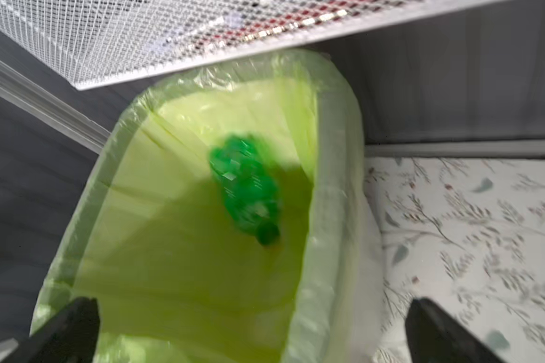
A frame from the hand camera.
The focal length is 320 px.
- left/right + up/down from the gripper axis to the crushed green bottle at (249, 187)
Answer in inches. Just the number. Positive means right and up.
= [-0.1, -5.6]
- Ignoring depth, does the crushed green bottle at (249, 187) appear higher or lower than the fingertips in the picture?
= higher
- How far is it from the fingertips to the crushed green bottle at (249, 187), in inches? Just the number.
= 11.6
